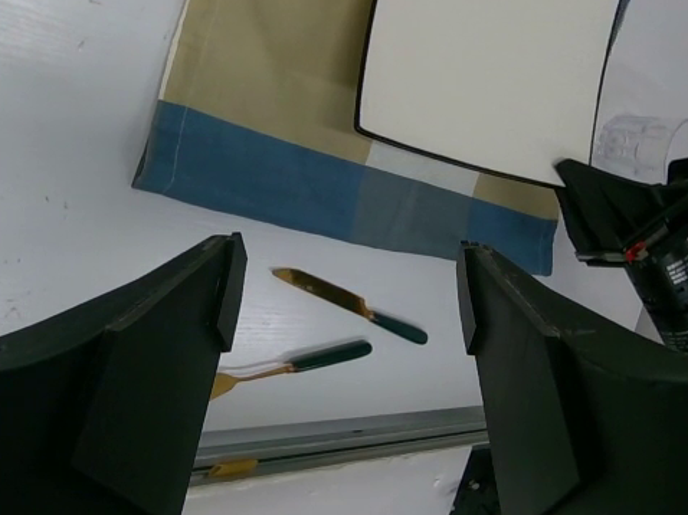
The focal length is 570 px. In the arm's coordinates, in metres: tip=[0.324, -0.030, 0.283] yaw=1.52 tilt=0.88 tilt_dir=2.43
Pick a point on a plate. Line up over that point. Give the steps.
Plate: pixel (492, 16)
Spot straight below the gripper: (113, 135)
Gap right in the picture ≈ 0.280 m
Gap up in the picture ≈ 0.081 m
Picture right, in the arm's axes = (cos(yaw), sin(yaw)) = (cos(1.52), sin(1.52)) = (0.051, 0.999)
Picture up, in the arm's axes = (-sin(yaw), cos(yaw)) = (-0.999, 0.051)
Move = gap right × picture right + gap up × picture up = 0.280 × (0.051, 0.999) + 0.081 × (-0.999, 0.051) = (-0.067, 0.284) m
New position = tip + move = (0.324, -0.030) + (-0.067, 0.284) = (0.257, 0.254) m
Length of the move = √((-0.067)² + 0.284²) = 0.292 m
Lined up before the move (within 0.02 m)? 0.292 ≥ 0.02, so no
